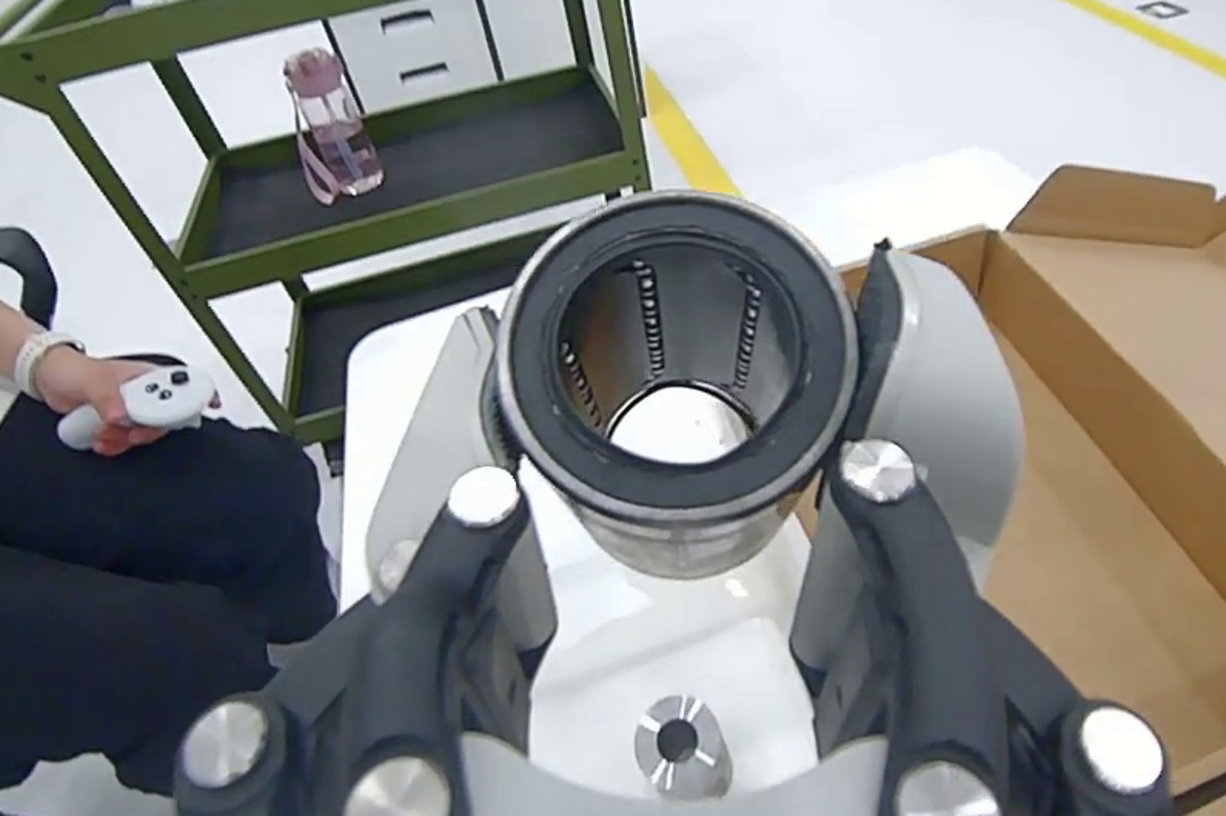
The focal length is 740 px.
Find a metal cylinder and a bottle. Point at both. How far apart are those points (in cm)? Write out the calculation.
Metal cylinder: pixel (679, 744), depth ≈ 31.0 cm
Bottle: pixel (338, 156), depth ≈ 106.9 cm
Difference in the image plane ≈ 66.7 cm
Depth difference = 106.9 − 31.0 = 75.9 cm
Straight-line distance = √(difference in the image plane² + depth difference²) = √(66.7² + 75.9²) = 101.0 cm
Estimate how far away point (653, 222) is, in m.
0.118
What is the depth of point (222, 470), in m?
0.642
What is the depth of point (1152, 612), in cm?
36.2
